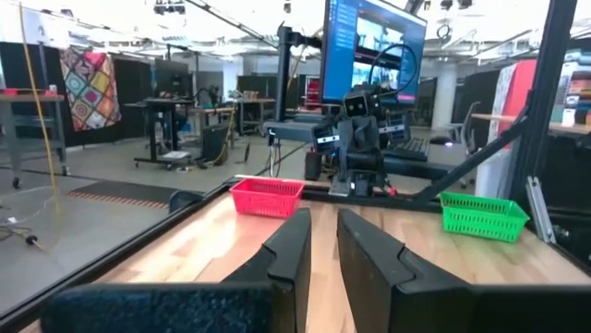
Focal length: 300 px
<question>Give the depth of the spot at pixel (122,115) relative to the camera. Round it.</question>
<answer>About 529 centimetres.</answer>
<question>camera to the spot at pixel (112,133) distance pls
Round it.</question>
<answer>Approximately 516 centimetres.</answer>
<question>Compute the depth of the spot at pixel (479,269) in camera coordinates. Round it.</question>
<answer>Depth: 48 centimetres.</answer>
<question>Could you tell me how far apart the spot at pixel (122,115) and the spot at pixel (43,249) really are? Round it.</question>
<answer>Somewhere around 387 centimetres.</answer>
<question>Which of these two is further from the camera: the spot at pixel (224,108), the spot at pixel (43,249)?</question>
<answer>The farther one is the spot at pixel (224,108).</answer>
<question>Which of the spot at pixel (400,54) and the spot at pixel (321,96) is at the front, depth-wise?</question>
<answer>That would be the spot at pixel (321,96).</answer>
